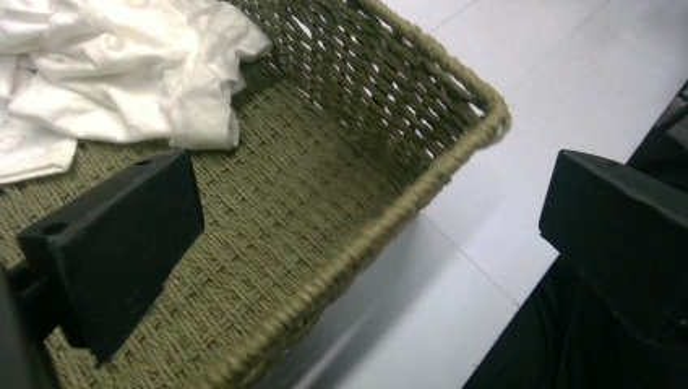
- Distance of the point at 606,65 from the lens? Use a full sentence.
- The z-distance from the camera to the point at 606,65 is 0.336 metres.
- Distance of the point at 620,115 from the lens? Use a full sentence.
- The z-distance from the camera to the point at 620,115 is 0.311 metres.
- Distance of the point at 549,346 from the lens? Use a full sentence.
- The z-distance from the camera to the point at 549,346 is 0.243 metres.
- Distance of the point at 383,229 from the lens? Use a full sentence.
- The z-distance from the camera to the point at 383,229 is 0.115 metres.
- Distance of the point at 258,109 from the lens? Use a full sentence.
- The z-distance from the camera to the point at 258,109 is 0.264 metres.
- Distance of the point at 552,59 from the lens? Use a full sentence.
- The z-distance from the camera to the point at 552,59 is 0.330 metres.
